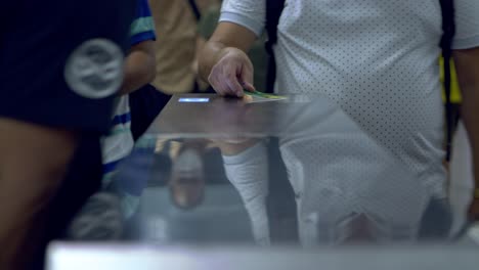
dist the ticket in hand near (x=261, y=97) to the circular logo patch near (x=95, y=69)?
A: 1.7 ft
B: 3.1 ft
C: 0.5 ft
D: 0.9 ft
Answer: B
dist the point at (x=378, y=198) to the point at (x=151, y=107)?
A: 4.3 ft
B: 6.9 ft
Answer: A
dist the point at (x=57, y=111) to the point at (x=91, y=181)?
A: 1.2 ft
B: 0.6 ft
C: 2.5 ft
D: 0.3 ft
Answer: B
What's farther from the viewpoint: the circular logo patch near (x=95, y=69) or the ticket in hand near (x=261, y=97)?
A: the circular logo patch
B: the ticket in hand
Answer: B
Looking at this photo, would you say the point at (x=151, y=107) is nearer to the camera than the point at (x=57, y=111)?
A: Yes
B: No
Answer: B
Need depth of the point at (x=91, y=181) from the camera.
A: 2.0 ft
B: 6.0 ft
C: 3.5 ft
D: 10.2 ft
Answer: B
What is the depth value of the point at (x=378, y=198)?
A: 2.5 ft
B: 5.1 ft
C: 10.4 ft
D: 21.2 ft
Answer: B
